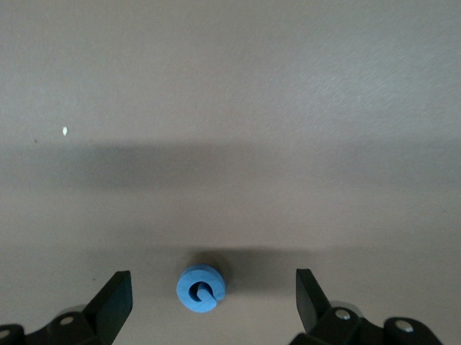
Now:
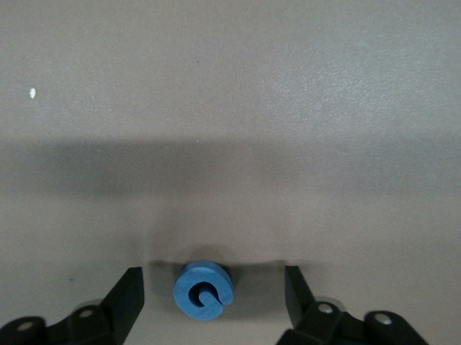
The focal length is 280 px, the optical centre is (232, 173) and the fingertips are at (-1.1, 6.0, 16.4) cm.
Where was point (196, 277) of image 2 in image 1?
[195, 277]
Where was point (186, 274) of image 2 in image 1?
[186, 275]
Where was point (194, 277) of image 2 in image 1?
[193, 278]
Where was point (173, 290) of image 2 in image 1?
[176, 286]
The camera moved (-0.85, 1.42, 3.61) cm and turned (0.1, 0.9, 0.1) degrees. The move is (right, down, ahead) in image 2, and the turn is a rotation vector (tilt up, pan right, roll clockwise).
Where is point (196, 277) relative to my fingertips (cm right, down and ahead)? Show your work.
Same point in image 1: (195, 277)
Lens distortion: small
Without the rotation = (195, 277) rotated by (-0.1, -0.9, -0.1) degrees = (191, 278)
Disparity in x = 191 - 196 = -5 px, too small to triangulate
Estimated depth ≈ 14.7 cm
Right of the camera = (x - centre x) * depth / focal length = (196 - 232) * 14.7 / 280 = -1.9 cm
Down from the camera = (y - centre y) * depth / focal length = (277 - 173) * 14.7 / 280 = 5.5 cm
Offset = (right, down, depth) - fingertips = (-1.9, 5.5, 14.7) - (-1.1, 6.0, 16.4) = (-0.8, -0.5, -1.7) cm
Would the fingertips close on that exact spot? yes
